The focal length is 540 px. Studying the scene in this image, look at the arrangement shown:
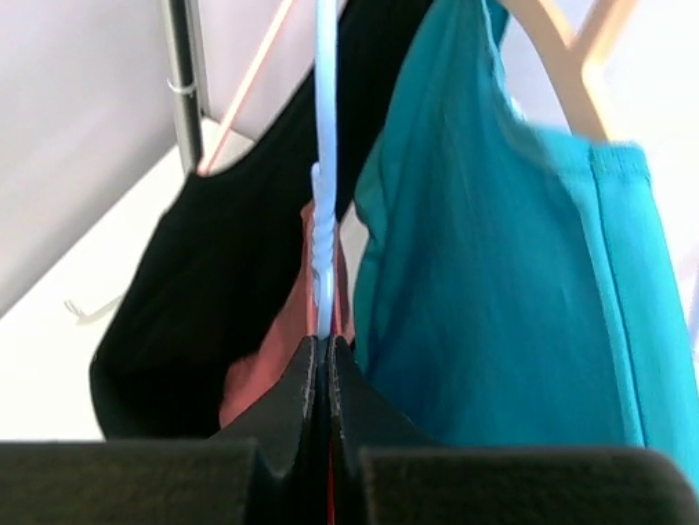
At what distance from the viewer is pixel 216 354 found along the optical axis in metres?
0.34

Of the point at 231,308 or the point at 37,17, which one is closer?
the point at 231,308

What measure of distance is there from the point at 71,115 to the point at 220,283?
1.310 feet

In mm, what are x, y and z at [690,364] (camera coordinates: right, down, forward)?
(85, 25, 136)

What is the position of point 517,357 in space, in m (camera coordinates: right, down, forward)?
(0.063, 0.036, 0.205)

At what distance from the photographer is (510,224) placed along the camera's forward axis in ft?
0.72

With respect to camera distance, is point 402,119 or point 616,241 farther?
point 402,119

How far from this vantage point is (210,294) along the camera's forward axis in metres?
0.28

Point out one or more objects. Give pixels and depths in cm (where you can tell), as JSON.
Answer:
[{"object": "light-blue hanger", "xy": [325, 210]}, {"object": "teal shirt", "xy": [504, 265], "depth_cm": 22.1}, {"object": "black shirt", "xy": [228, 265], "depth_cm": 28.7}]

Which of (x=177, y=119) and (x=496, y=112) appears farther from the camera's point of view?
(x=177, y=119)

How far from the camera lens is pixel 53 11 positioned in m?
0.49

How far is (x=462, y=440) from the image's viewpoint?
249 millimetres

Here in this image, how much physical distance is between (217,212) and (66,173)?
0.45m

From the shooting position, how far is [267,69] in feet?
2.16

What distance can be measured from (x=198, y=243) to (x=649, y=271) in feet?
0.59

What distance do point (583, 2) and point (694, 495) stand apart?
0.50 metres

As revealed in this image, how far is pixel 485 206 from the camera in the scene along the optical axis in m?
0.25

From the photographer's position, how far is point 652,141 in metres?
0.51
